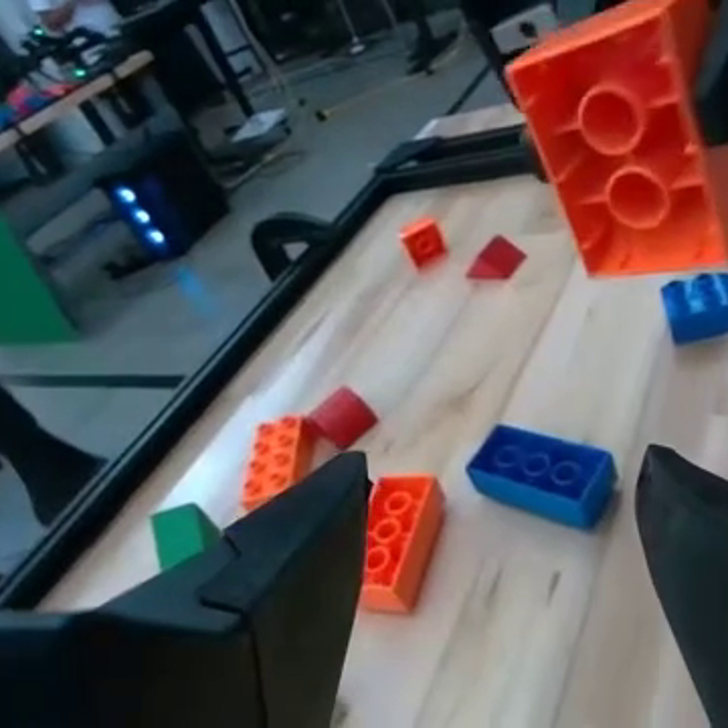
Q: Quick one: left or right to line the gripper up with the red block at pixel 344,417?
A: Left
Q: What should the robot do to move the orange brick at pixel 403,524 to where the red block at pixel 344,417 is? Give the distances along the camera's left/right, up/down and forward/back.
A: Left: 4.1 cm, then up: 4.5 cm, then forward: 8.7 cm
